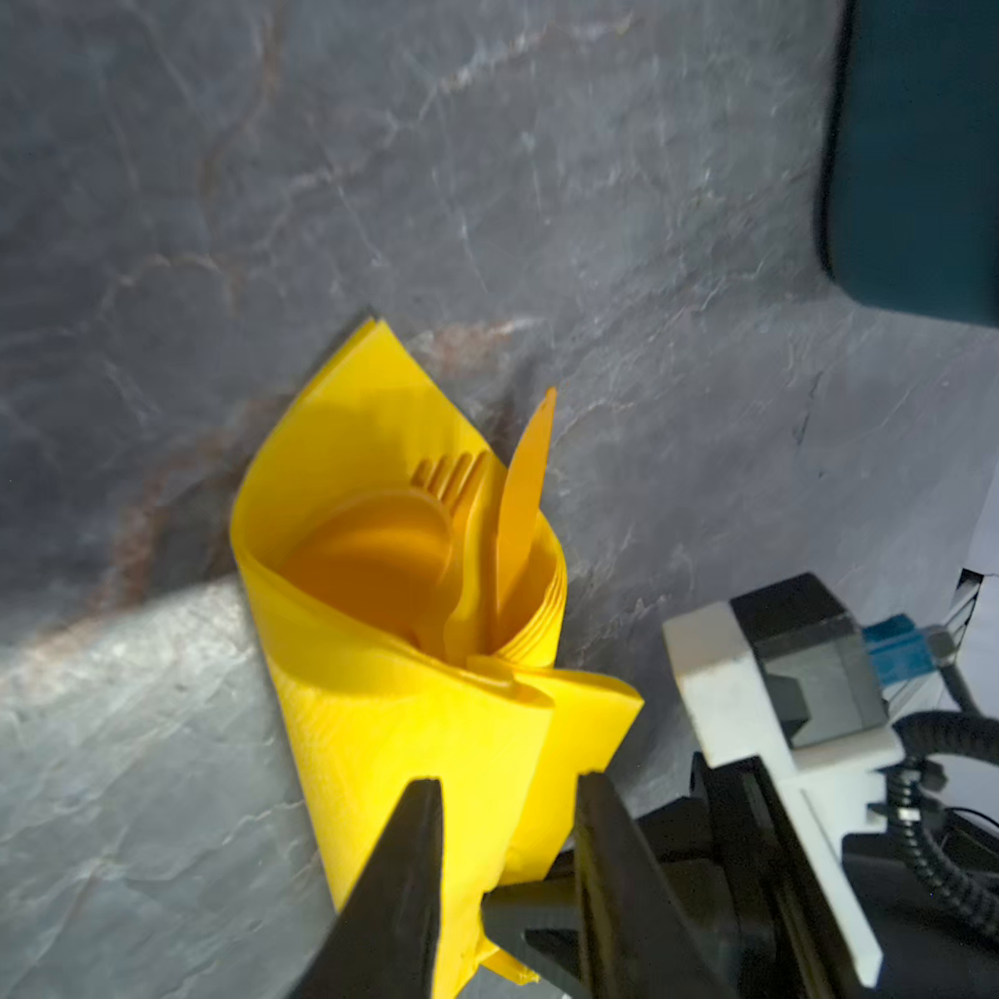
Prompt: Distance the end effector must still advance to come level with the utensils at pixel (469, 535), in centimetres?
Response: 6.1 cm.

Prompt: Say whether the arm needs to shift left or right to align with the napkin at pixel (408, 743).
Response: Left.

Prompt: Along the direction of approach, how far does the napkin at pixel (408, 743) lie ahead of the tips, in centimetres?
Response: 2.3 cm.

